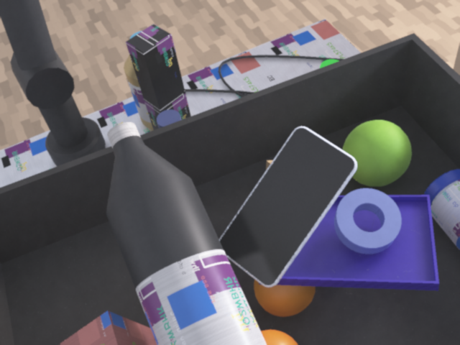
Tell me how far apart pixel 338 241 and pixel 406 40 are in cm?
28.8

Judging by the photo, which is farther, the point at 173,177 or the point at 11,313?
the point at 11,313

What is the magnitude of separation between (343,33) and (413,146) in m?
1.488

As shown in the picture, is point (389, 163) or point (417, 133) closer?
point (389, 163)

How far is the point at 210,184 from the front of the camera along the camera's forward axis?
75.9cm

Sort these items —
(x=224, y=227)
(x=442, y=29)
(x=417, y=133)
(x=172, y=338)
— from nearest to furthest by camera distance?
(x=172, y=338)
(x=224, y=227)
(x=417, y=133)
(x=442, y=29)

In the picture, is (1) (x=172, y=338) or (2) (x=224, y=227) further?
(2) (x=224, y=227)

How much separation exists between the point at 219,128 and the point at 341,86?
0.170 m

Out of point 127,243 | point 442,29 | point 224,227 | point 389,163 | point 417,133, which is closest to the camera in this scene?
point 127,243

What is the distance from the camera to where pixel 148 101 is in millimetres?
728

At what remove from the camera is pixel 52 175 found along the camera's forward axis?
64.5 centimetres

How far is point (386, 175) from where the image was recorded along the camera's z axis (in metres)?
0.679

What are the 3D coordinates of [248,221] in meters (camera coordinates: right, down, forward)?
(0.019, 0.050, 0.579)

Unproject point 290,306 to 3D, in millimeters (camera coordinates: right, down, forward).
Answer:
(62, 139, 589)

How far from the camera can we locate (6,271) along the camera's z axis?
709mm

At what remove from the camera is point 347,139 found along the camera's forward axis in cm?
69.9

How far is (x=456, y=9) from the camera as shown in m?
2.164

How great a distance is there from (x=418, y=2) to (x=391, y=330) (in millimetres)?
1901

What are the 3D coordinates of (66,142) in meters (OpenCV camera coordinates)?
(-0.225, -0.041, 0.781)

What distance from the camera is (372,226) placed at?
23.94 inches

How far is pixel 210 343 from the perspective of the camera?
461 millimetres

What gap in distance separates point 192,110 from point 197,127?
0.180m

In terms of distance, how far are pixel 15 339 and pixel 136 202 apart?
27.4 centimetres
